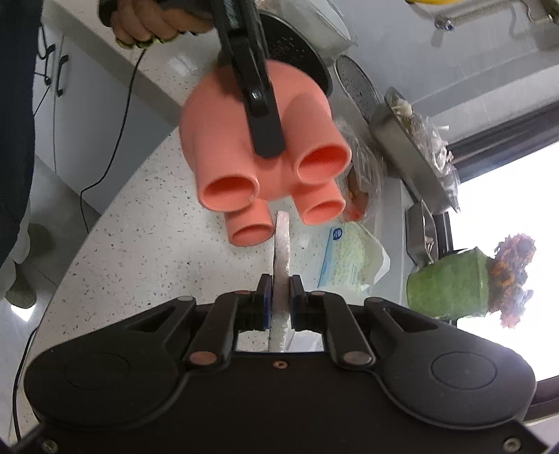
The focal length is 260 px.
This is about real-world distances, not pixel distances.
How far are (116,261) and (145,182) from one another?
93 mm

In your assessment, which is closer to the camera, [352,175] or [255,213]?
[255,213]

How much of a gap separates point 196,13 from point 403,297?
18.20 inches

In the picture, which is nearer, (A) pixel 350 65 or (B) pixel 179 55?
(B) pixel 179 55

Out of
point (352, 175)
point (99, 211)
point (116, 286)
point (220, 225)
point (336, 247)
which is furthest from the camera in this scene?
point (99, 211)

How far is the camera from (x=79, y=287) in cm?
17.8

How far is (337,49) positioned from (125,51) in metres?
0.47

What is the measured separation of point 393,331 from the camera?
65mm

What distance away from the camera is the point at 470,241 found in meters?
0.56

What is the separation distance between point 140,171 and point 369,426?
0.968ft

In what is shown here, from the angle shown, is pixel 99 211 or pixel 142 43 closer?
pixel 142 43

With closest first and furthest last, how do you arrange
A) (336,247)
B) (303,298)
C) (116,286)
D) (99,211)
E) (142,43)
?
(303,298) < (142,43) < (116,286) < (336,247) < (99,211)

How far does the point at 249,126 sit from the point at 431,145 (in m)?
0.54

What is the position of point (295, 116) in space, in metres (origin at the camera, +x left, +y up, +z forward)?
(-0.008, 0.063, 0.143)

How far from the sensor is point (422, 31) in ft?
1.71

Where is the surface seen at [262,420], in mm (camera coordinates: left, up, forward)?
(4, -36, 38)

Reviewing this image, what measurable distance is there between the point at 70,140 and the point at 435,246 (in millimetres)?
912

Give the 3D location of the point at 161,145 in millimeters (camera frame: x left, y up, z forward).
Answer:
(145, 96, 281)

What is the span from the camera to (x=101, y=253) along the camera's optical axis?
0.20 metres

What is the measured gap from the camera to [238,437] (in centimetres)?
3.3

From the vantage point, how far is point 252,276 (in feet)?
1.05

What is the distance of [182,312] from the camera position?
78mm

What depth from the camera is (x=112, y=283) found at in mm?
204
